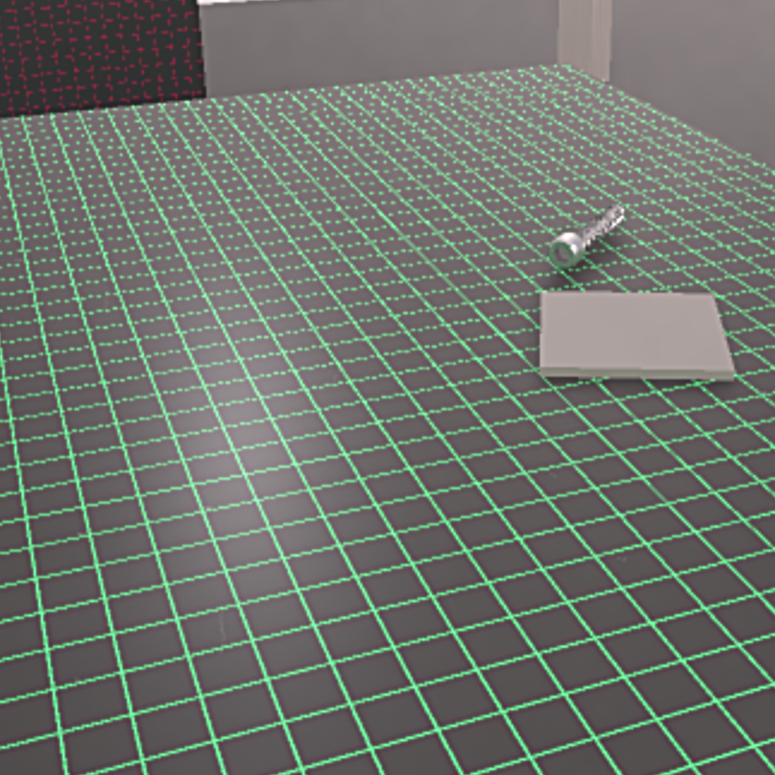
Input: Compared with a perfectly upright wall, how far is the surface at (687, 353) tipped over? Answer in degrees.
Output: 90 deg
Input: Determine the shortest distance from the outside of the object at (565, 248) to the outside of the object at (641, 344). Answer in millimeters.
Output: 40 mm
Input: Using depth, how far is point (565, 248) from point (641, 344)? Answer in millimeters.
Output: 120 mm
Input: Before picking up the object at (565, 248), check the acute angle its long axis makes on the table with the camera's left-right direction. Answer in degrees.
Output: 58 deg
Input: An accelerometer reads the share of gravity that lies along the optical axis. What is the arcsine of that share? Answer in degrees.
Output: 27 deg
